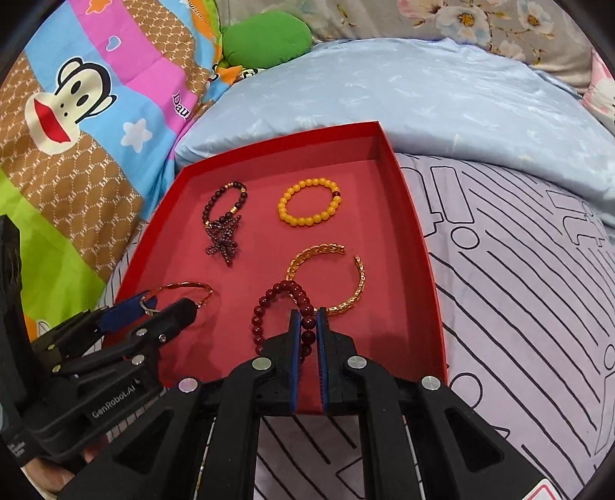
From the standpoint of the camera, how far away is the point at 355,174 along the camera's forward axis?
23.4 centimetres

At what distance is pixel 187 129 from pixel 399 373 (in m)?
0.52

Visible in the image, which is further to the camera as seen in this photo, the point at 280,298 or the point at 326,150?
the point at 326,150

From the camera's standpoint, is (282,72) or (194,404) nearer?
(194,404)

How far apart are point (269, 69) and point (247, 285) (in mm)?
768

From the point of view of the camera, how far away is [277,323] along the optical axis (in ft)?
0.54

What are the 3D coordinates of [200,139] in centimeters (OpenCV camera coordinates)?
(-18.3, -20.2, 33.8)

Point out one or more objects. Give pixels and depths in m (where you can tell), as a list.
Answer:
- thin gold bangle (185, 284)
- gold open cuff (338, 277): 0.174 m
- tassel (225, 227): 0.230 m
- red tray (420, 247): 0.119 m
- dark red bead bracelet (283, 304)
- yellow bead bracelet (309, 208)

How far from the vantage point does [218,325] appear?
6.97 inches

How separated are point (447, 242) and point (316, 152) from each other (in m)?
0.16

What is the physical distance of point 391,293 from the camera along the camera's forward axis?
0.511 ft

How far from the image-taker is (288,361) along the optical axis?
3.13 inches

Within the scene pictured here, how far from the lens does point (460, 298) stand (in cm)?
14.0

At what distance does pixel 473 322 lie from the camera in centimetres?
12.8

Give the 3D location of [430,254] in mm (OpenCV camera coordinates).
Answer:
(92, -4, 164)

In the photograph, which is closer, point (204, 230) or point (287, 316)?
point (287, 316)

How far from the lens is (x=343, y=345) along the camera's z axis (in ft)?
0.29

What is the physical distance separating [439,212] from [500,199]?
7.7 centimetres
